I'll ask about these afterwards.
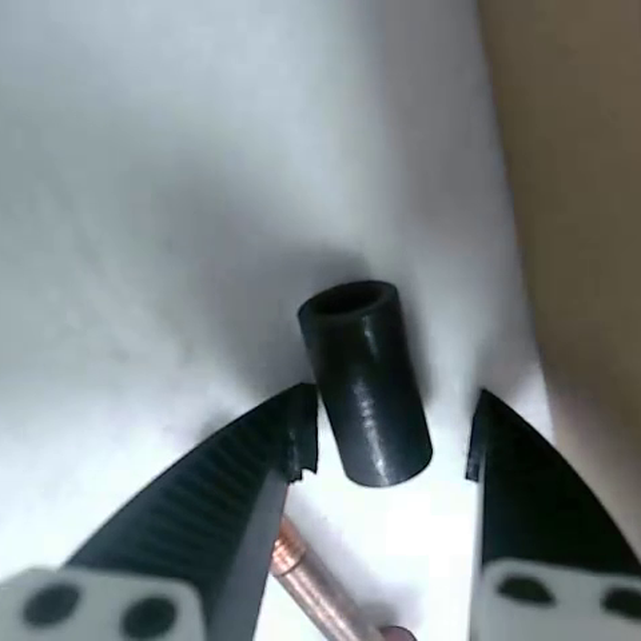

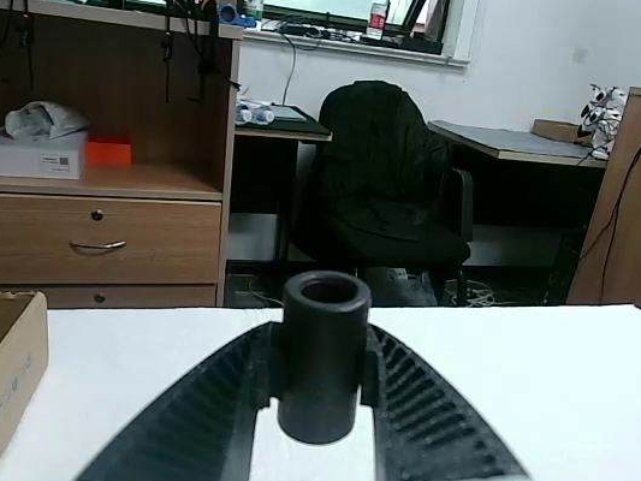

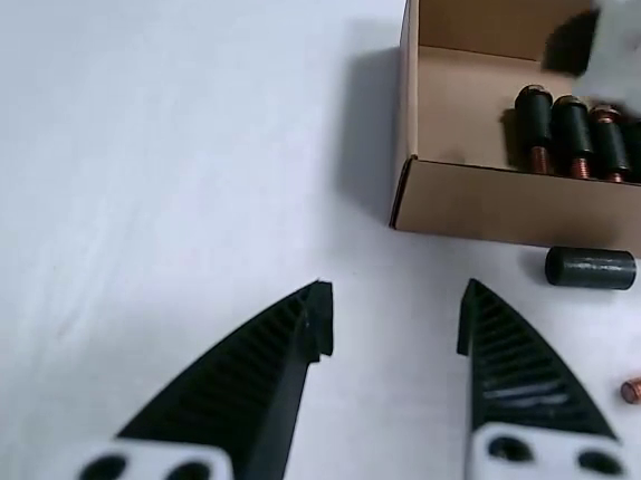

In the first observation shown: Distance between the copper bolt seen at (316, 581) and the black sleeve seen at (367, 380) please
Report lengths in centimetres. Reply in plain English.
distance from the copper bolt seen at (316, 581) to the black sleeve seen at (367, 380) is roughly 5.7 centimetres

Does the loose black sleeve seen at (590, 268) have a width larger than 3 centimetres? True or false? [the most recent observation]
False.

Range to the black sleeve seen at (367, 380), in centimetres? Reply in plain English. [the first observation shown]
The black sleeve seen at (367, 380) lies at roughly 11.6 centimetres from the camera.

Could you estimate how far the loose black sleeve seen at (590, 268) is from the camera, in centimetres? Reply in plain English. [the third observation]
The distance between the lens and the loose black sleeve seen at (590, 268) is 22.7 centimetres.

